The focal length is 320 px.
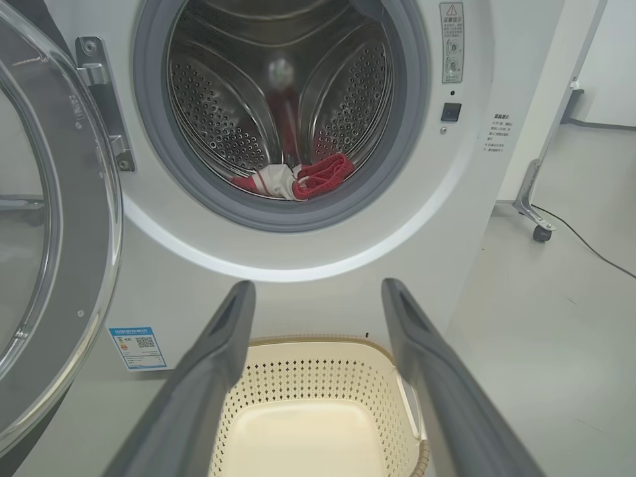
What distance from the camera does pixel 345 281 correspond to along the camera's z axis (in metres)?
0.484

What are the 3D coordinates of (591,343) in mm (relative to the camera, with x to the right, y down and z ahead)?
(687, 264, 789)

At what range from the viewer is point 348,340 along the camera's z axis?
46.9cm

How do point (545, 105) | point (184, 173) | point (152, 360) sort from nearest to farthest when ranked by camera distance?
point (184, 173) → point (152, 360) → point (545, 105)

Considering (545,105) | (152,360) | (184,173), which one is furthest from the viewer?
(545,105)

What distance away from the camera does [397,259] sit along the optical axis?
1.529ft

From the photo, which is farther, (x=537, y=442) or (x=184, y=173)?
(x=537, y=442)

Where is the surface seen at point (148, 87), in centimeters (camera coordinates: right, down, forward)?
(-17.1, -15.3, 32.6)

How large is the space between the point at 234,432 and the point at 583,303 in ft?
3.323

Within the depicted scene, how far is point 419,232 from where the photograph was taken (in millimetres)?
440

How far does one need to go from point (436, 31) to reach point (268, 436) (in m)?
0.544

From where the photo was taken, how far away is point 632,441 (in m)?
0.588

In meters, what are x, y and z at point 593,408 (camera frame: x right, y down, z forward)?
(0.567, 0.349, 0.633)

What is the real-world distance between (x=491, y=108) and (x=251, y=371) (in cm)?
47.5

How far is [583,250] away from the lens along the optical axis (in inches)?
46.34

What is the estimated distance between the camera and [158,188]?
15.02 inches

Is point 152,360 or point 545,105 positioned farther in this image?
point 545,105

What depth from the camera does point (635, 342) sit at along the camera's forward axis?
32.52 inches

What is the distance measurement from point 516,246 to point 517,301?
298 mm

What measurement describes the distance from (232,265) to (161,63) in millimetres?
250

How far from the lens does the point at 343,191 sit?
419mm

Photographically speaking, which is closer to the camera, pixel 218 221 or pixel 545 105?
pixel 218 221

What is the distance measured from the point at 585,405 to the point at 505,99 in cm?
66.5
